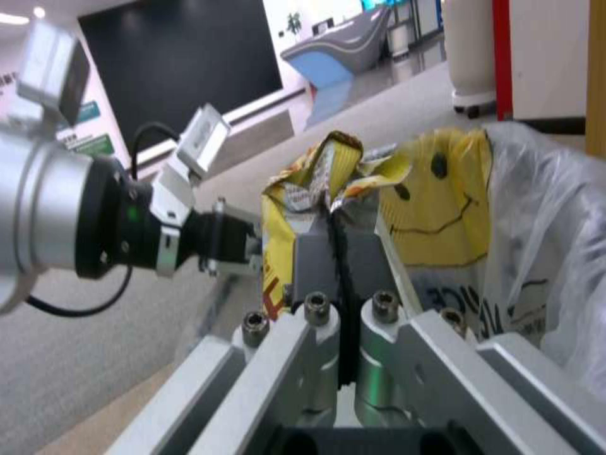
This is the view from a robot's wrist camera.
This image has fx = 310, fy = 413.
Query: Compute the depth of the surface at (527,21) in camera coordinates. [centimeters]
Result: Close to 111.8 cm.
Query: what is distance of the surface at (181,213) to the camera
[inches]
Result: Roughly 15.4 in.
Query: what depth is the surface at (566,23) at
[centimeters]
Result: It's 102.5 cm away.
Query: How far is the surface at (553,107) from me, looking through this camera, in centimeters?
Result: Roughly 113.8 cm from the viewpoint.
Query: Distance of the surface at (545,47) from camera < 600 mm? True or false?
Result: false
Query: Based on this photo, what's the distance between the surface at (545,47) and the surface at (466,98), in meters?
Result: ~0.574 m
